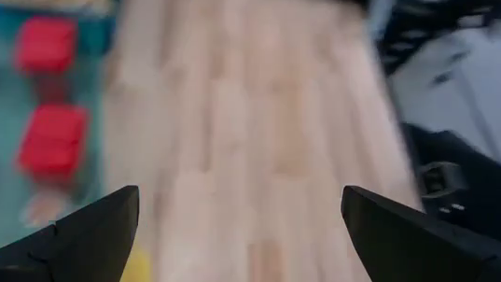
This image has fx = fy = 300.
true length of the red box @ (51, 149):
7.1 centimeters
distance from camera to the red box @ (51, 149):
25.5 centimeters
